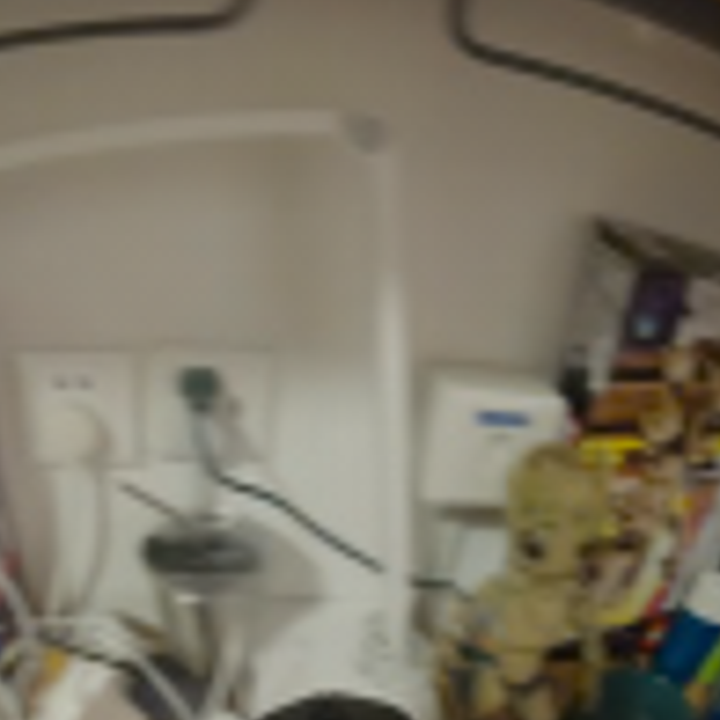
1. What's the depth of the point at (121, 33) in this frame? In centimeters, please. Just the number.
23.7
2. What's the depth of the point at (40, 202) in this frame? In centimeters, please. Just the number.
37.2
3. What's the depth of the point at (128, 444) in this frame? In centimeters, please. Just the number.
44.0
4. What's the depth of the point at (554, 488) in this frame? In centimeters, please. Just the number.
37.8
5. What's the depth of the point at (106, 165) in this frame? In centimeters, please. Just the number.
37.2
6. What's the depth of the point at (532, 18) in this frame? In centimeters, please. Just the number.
37.2
